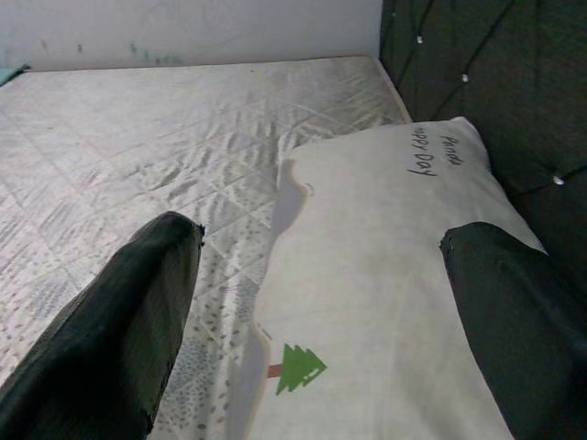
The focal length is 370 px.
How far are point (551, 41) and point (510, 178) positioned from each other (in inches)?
6.54

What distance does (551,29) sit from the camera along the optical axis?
0.407 metres

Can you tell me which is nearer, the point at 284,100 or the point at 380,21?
the point at 284,100

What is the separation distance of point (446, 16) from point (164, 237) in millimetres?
757

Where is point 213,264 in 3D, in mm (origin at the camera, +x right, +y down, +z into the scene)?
(-124, 77, 589)

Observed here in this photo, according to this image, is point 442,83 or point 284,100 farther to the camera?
point 284,100

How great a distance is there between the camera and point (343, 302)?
33.0 centimetres

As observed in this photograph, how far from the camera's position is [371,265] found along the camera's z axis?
0.346 metres

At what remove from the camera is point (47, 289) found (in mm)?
565

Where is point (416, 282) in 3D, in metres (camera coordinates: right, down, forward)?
(0.107, 0.058, 0.322)

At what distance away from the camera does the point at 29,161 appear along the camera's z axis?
33.80 inches

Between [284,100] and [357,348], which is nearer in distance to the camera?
[357,348]

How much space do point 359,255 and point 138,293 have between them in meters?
0.310

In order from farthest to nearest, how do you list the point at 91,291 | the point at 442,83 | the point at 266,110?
the point at 266,110 > the point at 442,83 > the point at 91,291

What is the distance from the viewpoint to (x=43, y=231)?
66.7 cm

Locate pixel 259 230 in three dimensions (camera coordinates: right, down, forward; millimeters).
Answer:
(-57, 26, 646)

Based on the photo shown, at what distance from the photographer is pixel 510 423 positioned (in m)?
0.076

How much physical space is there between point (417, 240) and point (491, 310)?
0.287 metres

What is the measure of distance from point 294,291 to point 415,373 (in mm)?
137

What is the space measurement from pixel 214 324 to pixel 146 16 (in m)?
1.153

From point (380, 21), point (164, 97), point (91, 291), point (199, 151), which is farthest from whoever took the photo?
point (380, 21)

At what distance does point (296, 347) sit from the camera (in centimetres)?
32.5

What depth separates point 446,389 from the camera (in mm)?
260
